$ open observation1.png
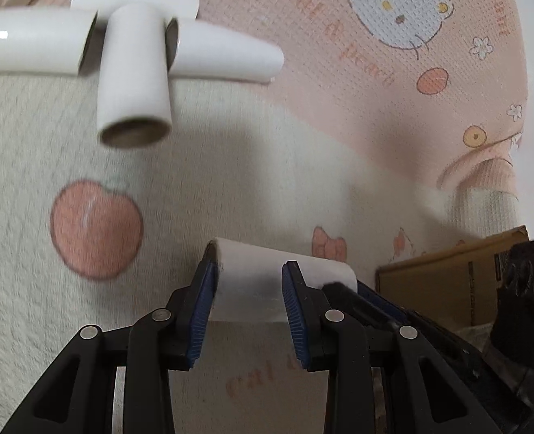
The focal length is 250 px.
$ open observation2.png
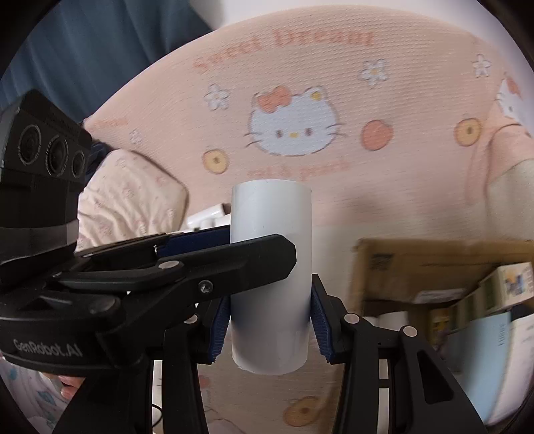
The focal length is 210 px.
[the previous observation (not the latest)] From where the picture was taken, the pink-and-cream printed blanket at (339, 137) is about 294 mm away.
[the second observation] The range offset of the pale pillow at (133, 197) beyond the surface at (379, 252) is 294 mm.
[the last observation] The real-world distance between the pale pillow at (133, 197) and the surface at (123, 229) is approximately 94 mm.
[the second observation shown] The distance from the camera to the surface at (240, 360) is 91 mm.
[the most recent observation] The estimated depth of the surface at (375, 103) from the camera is 287 mm.
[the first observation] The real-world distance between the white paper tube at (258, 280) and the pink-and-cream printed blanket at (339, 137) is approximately 233 mm.
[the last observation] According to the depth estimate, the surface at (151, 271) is 47 mm from the camera.
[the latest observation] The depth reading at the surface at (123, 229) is 430 mm.
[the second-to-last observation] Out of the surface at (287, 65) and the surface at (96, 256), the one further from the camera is the surface at (287, 65).
